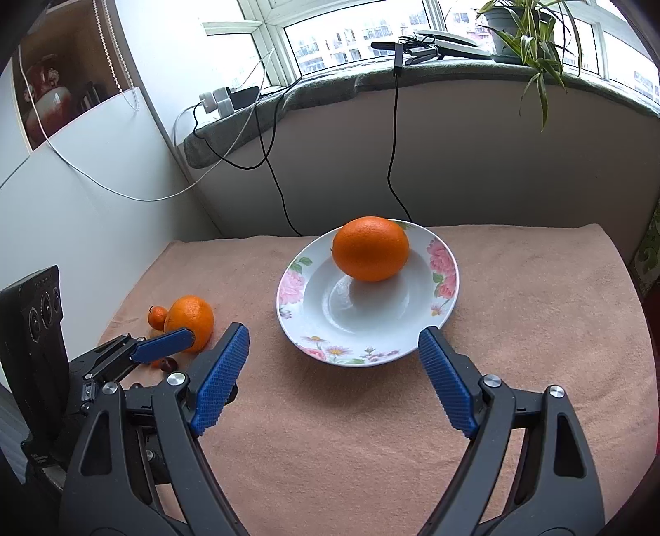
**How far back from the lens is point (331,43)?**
82.8 cm.

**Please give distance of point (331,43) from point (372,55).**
19.1 cm.

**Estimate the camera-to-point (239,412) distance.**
19.9 cm.

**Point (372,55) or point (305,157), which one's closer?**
Point (305,157).

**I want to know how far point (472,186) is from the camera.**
37.2 cm.

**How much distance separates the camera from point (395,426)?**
16.0 cm.

